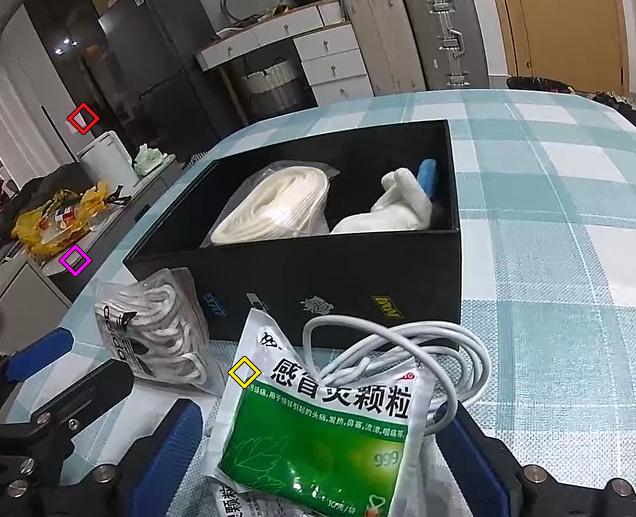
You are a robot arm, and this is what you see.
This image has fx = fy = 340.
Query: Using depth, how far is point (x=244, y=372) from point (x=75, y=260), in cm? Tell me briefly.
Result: Approximately 87.2 cm.
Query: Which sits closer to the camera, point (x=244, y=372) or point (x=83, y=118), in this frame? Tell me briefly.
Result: Point (x=244, y=372) is closer to the camera.
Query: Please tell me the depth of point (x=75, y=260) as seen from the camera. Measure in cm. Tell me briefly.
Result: I'd estimate 73.3 cm.
